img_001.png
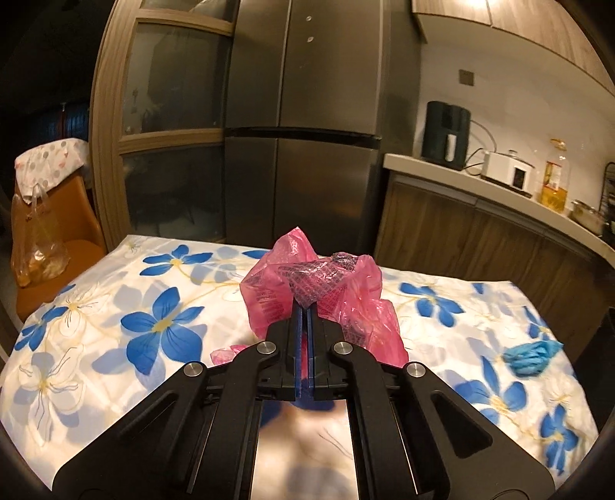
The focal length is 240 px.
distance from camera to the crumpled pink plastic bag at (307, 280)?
113 millimetres.
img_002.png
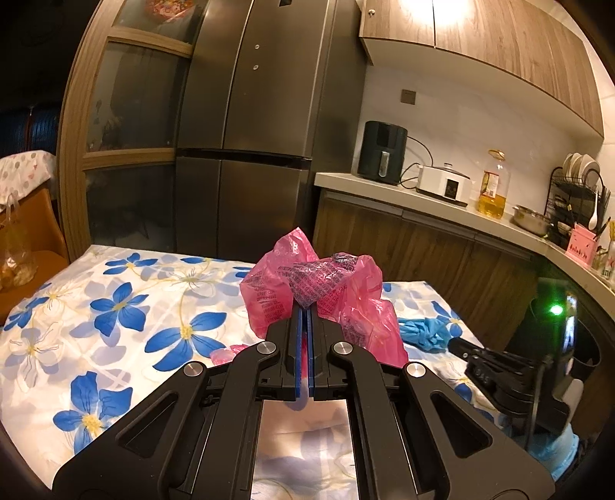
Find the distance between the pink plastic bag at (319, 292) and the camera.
112 millimetres.
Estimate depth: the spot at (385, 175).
989 millimetres.
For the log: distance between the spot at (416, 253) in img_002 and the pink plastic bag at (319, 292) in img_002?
775 millimetres.
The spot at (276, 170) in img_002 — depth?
767 millimetres.
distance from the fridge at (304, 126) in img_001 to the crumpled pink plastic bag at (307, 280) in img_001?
717 millimetres.
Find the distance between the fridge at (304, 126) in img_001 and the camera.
704 millimetres.
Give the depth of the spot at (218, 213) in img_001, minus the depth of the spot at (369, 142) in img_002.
163 millimetres.
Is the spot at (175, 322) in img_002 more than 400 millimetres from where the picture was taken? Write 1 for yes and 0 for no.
0
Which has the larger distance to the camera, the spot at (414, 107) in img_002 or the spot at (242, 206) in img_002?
The spot at (414, 107) in img_002.
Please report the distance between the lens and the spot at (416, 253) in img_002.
777 millimetres.
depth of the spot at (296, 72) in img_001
642 millimetres.
